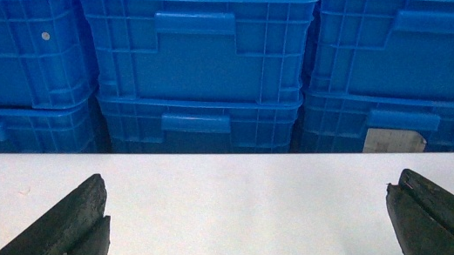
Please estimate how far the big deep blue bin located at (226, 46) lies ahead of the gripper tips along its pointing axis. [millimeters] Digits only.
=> 370
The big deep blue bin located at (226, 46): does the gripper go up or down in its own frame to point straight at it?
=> down
